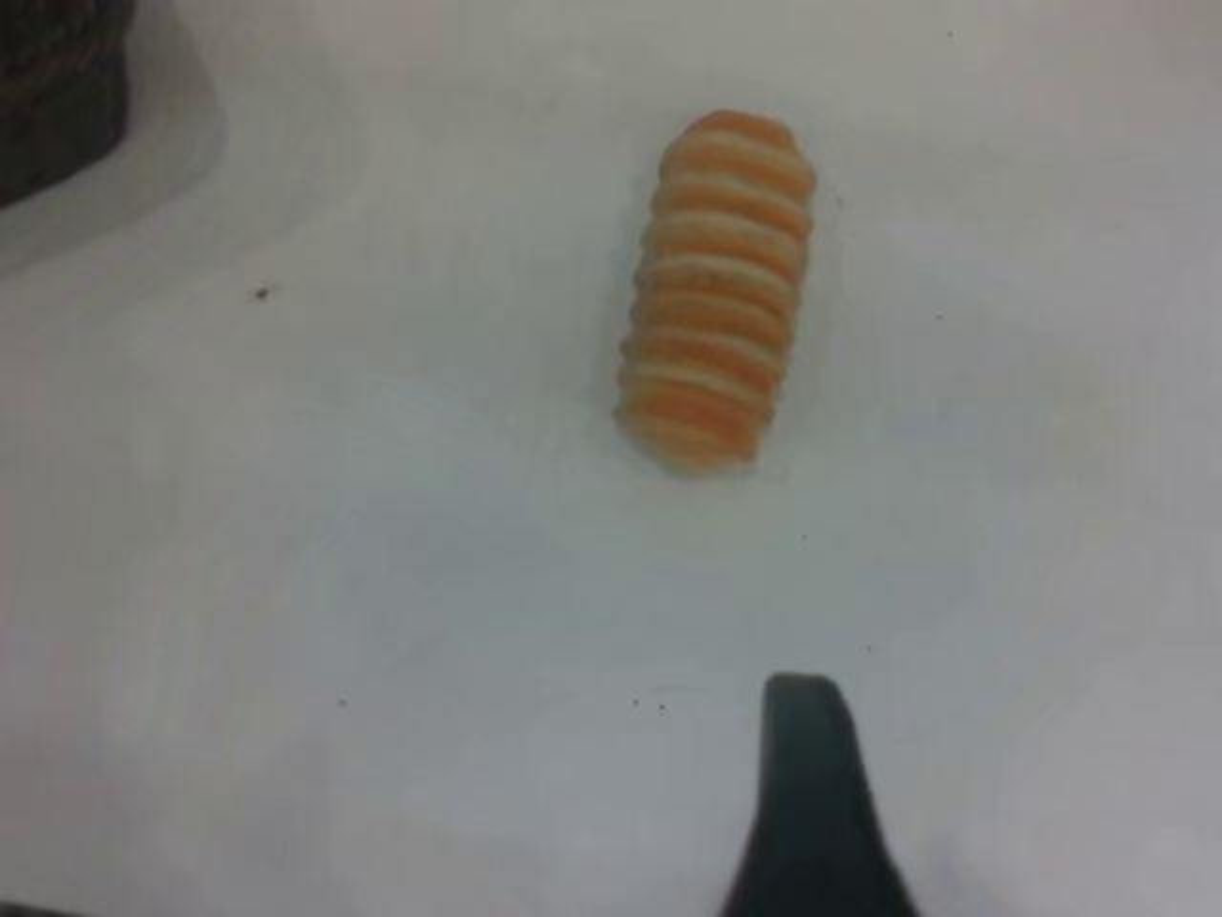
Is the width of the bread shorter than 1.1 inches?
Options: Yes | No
No
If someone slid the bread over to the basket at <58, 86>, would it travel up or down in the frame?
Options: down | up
up
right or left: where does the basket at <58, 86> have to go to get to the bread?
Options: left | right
right
